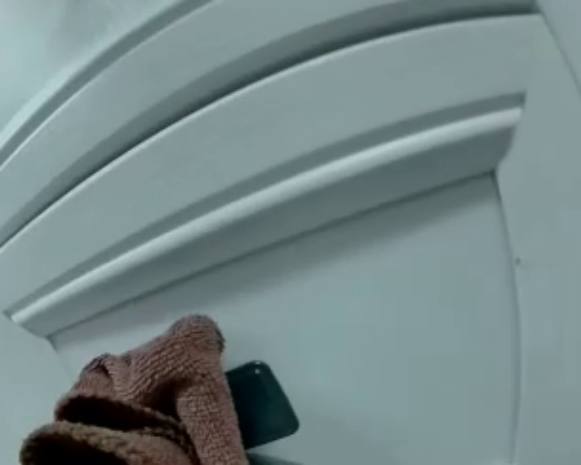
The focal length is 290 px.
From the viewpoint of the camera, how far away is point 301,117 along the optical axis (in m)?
0.089

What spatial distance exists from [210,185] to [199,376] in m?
0.058

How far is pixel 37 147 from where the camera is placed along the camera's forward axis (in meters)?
0.095

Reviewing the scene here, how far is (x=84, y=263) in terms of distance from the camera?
0.305 feet

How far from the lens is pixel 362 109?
8.8 centimetres

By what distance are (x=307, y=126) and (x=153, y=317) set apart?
86 millimetres

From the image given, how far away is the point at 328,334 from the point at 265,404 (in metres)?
0.032

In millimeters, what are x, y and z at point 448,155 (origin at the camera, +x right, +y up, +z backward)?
(48, 25, -88)

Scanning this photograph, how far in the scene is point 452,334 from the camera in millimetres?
93

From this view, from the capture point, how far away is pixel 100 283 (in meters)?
0.093

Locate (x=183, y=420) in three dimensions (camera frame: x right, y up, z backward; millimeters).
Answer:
(-29, -52, -64)

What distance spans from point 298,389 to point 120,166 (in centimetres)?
10.3

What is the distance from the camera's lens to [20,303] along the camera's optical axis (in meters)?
0.096

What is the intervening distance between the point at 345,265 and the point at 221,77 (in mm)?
72

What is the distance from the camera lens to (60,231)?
0.093 meters

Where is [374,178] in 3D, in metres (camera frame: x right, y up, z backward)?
(0.025, 0.016, -0.089)

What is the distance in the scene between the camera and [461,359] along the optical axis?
93 mm

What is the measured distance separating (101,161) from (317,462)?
0.148 m
